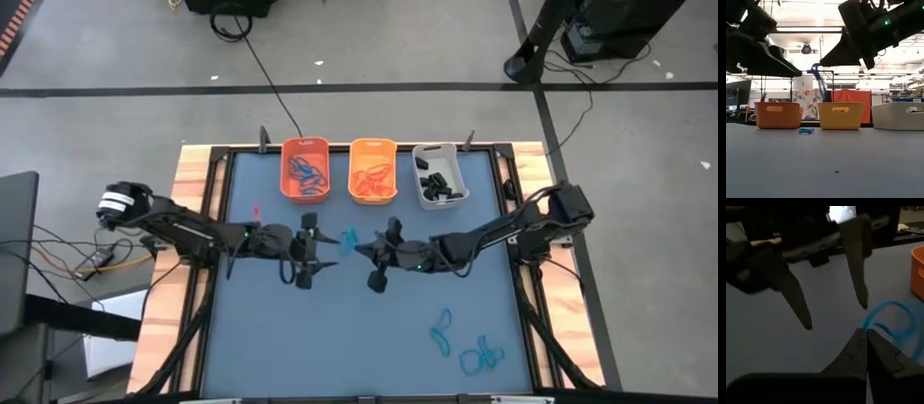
Input: What distance is the spot at x=760, y=344 from the camera at (cm)? No need to be exact. Number only.
Output: 29
Input: I need to know: is the spot at x=733, y=306 nearer the camera than the spot at x=797, y=289 is?
Output: No
Input: What's the spatial distance between the spot at x=751, y=265 and the spot at x=913, y=220 (cm)? No need to be exact. Number only.
Output: 388
Input: Looking at this photo, what's the depth of the spot at x=915, y=311 (cm)? No need to be exact. Number only.
Output: 31
Input: What is the direct line distance between the spot at x=903, y=343 and the spot at x=915, y=311 (cm)? No need to be exact. Number only.
Output: 8
Input: Give me the depth of the spot at x=903, y=343. Use cm. No need to be exact. Number only.
Output: 26
